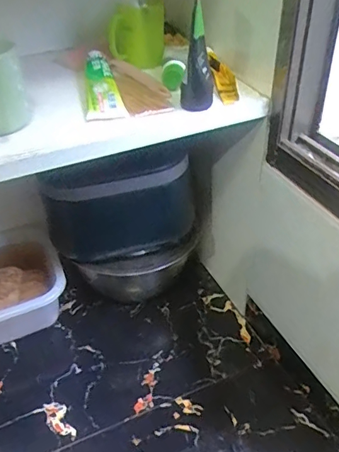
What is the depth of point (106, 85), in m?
0.601
